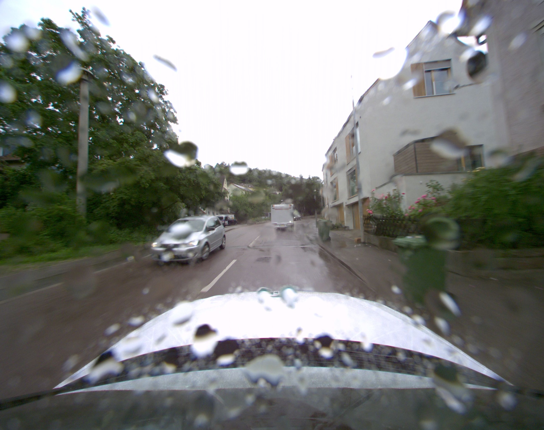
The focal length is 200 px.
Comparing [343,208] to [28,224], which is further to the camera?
[343,208]

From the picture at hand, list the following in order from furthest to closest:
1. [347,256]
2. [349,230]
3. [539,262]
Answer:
[349,230]
[347,256]
[539,262]

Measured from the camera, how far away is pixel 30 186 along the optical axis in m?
16.6

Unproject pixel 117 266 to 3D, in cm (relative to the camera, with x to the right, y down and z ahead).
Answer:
(-498, 165, 640)

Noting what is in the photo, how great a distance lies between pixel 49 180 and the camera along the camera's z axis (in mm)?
14364

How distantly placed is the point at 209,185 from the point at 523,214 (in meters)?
16.9

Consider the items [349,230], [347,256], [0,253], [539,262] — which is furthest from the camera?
[349,230]

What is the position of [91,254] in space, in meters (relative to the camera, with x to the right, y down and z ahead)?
(-7.24, 1.59, 7.99)

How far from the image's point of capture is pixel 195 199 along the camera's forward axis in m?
13.5

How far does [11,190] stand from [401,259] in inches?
1016

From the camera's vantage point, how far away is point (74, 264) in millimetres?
6730

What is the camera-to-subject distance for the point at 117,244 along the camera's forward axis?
10.4m

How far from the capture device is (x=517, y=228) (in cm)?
427

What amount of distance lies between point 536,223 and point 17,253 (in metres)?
15.9

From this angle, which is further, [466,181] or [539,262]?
[466,181]

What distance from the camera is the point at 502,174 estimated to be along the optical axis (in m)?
4.80

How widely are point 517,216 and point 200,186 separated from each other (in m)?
14.0

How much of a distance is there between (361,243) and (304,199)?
170ft

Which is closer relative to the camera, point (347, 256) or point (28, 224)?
point (347, 256)

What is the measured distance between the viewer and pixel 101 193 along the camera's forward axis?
48.5 ft

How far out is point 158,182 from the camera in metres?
12.1

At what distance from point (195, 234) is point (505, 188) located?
8.35 m

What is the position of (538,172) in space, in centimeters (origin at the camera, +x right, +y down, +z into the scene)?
(555, -87, 431)
